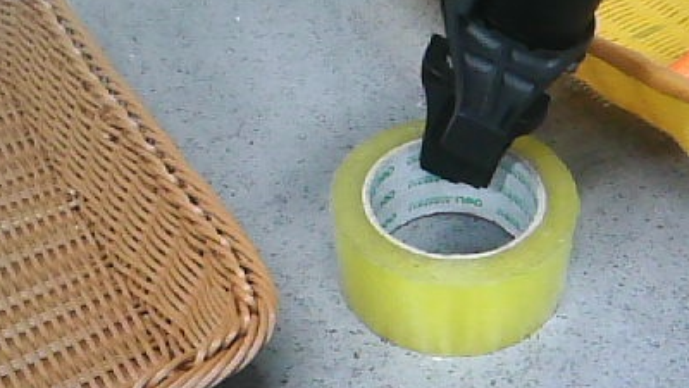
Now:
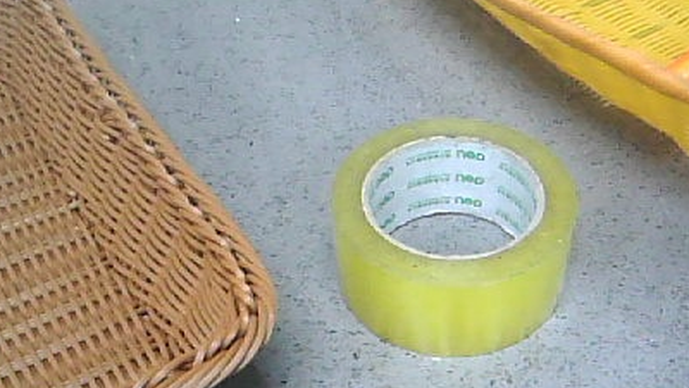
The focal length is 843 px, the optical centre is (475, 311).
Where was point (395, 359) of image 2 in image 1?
[395, 359]
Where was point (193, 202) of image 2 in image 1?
[194, 201]
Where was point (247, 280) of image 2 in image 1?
[247, 279]
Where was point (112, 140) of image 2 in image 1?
[112, 139]
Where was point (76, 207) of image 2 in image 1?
[76, 206]
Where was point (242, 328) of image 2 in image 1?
[242, 327]
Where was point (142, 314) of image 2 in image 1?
[142, 313]
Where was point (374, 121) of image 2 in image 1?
[375, 120]
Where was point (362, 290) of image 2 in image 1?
[363, 290]
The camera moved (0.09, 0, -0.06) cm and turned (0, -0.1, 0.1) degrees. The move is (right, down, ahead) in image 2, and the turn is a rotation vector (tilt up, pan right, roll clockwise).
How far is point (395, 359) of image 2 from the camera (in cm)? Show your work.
Same point in image 1: (395, 359)
Lens distortion: small
Without the rotation = (395, 359) rotated by (0, 0.1, -0.1) degrees = (397, 359)
Shift in x = 397 − 395 = 2 px, too small to triangulate
Depth ≈ 37.6 cm
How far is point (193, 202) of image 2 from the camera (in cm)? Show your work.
Same point in image 1: (194, 201)
Lens distortion: small
Without the rotation = (194, 201) rotated by (0, 0.1, -0.1) degrees = (195, 202)
Shift in x = 195 − 193 = 2 px, too small to triangulate
Depth ≈ 34.0 cm
